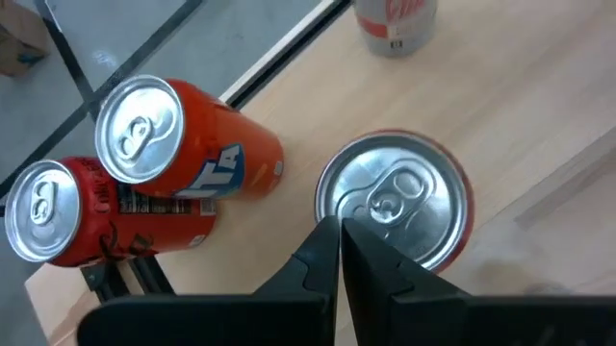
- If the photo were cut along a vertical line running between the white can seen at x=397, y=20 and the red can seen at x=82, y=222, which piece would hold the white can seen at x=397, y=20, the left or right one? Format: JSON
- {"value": "right"}
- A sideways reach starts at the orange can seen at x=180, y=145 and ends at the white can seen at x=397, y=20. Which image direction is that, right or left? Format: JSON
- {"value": "right"}
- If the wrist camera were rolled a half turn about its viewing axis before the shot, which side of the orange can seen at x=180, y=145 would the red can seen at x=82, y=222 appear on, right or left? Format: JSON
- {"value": "right"}
